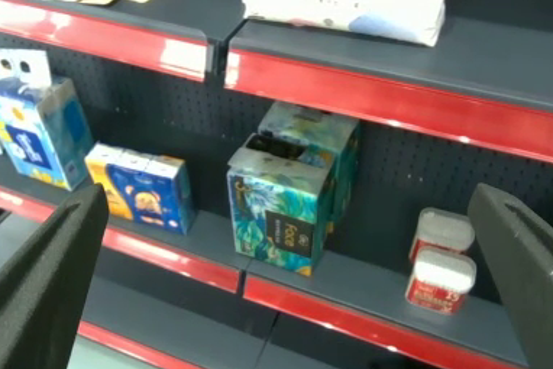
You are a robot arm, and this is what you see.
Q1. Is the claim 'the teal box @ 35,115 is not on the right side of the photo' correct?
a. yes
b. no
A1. a

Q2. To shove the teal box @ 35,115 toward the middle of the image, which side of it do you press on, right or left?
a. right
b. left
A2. b

